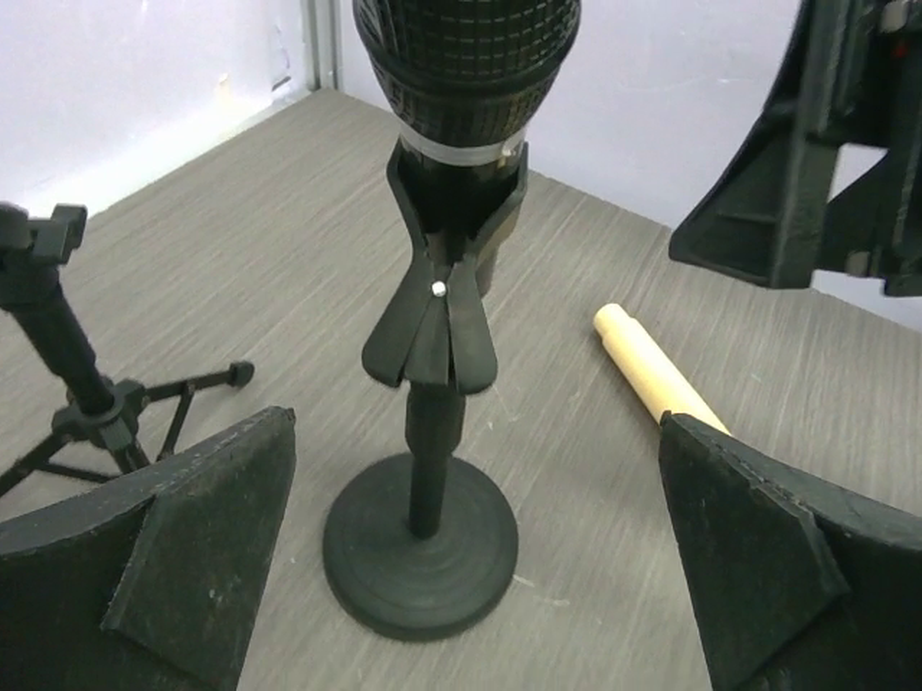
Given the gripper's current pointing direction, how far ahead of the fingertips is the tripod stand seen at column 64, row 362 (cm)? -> 7.7
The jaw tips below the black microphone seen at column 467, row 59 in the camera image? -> yes
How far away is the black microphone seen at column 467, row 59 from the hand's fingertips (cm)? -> 8.0
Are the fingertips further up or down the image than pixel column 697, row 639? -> up
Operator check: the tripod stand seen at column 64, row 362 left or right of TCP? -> left
